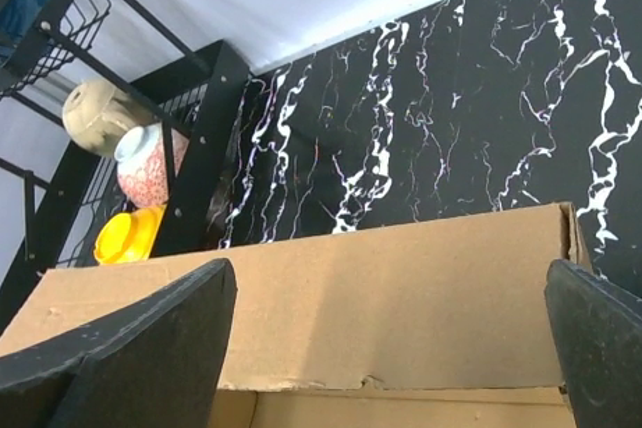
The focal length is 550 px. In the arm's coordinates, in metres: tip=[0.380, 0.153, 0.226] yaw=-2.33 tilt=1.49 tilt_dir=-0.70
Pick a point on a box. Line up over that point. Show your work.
Box: at (382, 339)
Where the gripper would land: (460, 319)
Offset right in the picture: about -0.028 m
Offset up in the picture: about -0.002 m
Picture right, in the arm's axes = (cos(yaw), sin(yaw)) = (cos(-2.33), sin(-2.33)) = (-0.688, -0.725)
Picture up, in the arm's axes = (-sin(yaw), cos(yaw)) = (0.725, -0.688)
Move = offset right * picture right + offset up * picture up = -0.028 * (-0.688, -0.725) + (-0.002) * (0.725, -0.688) = (0.018, 0.022) m
Goal = tip + move = (0.380, 0.153) + (0.018, 0.022) = (0.398, 0.175) m
Length of the move = sqrt(0.018^2 + 0.022^2) = 0.028 m
Already lined up (within 0.02 m)? 0.028 >= 0.02, so no
